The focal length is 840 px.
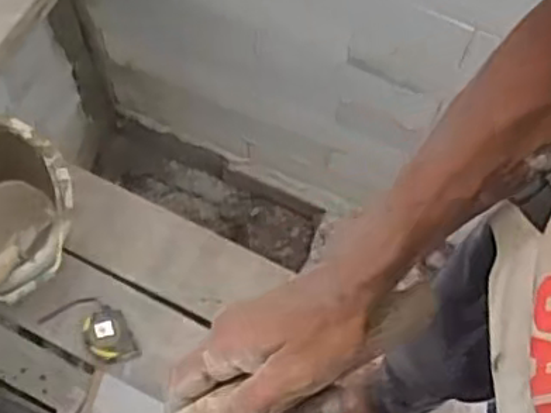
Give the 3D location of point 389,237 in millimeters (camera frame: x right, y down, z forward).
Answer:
(69, 19, 508)

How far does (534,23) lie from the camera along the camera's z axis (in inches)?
18.89

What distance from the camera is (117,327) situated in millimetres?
1452

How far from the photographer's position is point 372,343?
1.826 ft

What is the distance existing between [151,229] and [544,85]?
1.150 meters

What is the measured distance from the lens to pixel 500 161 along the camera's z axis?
492mm

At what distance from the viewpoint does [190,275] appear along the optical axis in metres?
1.535

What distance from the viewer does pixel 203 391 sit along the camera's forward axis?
0.516 meters

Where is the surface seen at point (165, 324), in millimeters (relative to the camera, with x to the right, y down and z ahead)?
(-199, 215, 1516)

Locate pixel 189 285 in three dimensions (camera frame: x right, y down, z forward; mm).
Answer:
(-157, 144, 1527)

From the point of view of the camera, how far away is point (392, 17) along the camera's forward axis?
7.463 feet

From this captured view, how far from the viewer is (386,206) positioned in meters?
0.513

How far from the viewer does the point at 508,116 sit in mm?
486

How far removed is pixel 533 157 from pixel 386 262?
106 mm
